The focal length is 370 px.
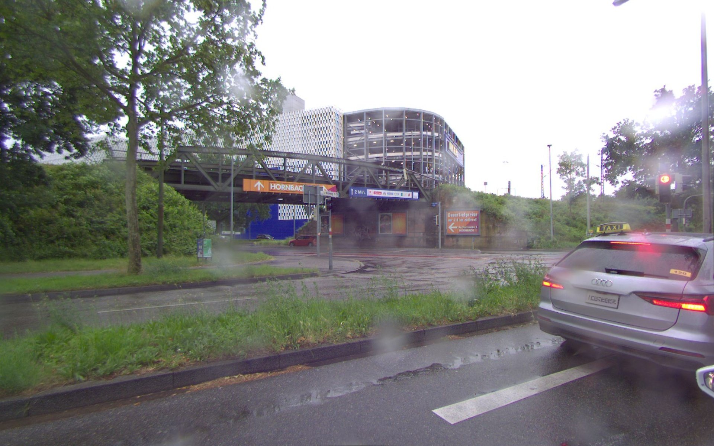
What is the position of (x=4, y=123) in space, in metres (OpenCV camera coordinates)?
(-15.55, -4.28, 16.02)

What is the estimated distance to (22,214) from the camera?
19867 mm

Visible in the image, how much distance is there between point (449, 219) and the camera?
41011mm

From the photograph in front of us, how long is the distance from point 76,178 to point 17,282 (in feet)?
54.4

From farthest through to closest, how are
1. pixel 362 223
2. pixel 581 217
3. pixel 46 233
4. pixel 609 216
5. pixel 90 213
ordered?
1. pixel 609 216
2. pixel 581 217
3. pixel 362 223
4. pixel 90 213
5. pixel 46 233

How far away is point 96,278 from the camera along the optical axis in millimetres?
10279

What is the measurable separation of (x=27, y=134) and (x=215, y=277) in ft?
33.4

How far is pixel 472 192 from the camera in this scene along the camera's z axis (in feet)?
137

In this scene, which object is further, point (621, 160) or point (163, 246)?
point (621, 160)

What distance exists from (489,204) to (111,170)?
34.8 metres

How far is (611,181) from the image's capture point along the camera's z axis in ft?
182

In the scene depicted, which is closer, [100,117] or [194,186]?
[100,117]

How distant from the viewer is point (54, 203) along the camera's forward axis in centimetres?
2213

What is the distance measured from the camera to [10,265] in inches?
565

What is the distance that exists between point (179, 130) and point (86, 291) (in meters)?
6.67

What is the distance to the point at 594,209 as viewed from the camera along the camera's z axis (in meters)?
54.7

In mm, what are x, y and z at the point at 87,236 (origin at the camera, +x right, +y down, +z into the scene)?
(-14928, 576, 20052)

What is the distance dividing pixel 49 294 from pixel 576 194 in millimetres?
51687

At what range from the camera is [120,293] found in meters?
9.92

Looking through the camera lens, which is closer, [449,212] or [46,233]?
[46,233]

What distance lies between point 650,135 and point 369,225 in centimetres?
4388

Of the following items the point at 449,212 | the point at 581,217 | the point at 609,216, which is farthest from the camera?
the point at 609,216

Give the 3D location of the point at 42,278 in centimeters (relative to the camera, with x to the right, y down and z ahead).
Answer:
(-959, 152, 1107)
